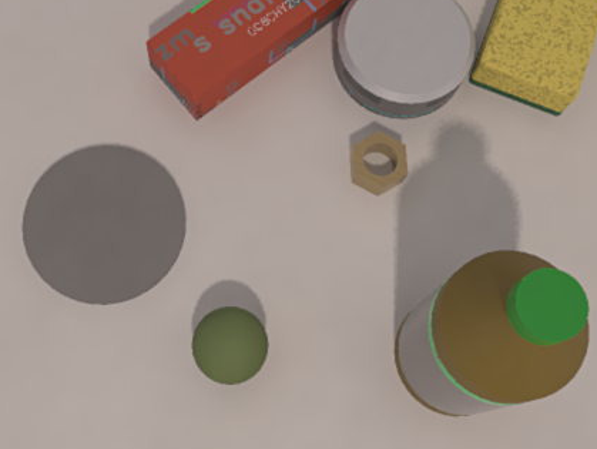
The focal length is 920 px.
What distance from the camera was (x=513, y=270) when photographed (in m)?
0.418

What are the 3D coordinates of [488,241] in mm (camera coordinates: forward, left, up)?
(568, -115, -10)

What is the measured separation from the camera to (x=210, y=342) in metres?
0.499

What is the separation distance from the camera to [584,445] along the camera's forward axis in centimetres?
54.1

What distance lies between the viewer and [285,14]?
0.555 metres

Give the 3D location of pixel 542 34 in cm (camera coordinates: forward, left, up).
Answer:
(57.0, -15.0, 11.7)

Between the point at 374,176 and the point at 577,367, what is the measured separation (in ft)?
0.578

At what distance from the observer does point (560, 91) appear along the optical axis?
1.844 feet

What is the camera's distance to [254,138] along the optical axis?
1.879ft

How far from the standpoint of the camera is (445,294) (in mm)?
434

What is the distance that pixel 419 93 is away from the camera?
0.551 meters

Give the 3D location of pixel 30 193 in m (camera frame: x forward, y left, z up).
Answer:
(0.549, 0.162, 0.019)

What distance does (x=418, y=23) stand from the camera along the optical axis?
0.563m
